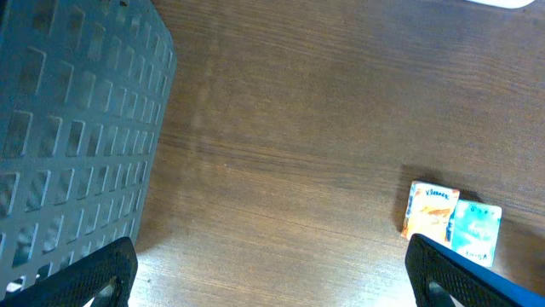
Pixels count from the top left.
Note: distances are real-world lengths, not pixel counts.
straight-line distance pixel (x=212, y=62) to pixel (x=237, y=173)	6.3 inches
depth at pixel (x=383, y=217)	14.8 inches
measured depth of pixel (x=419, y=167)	14.7 inches
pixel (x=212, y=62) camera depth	15.4 inches
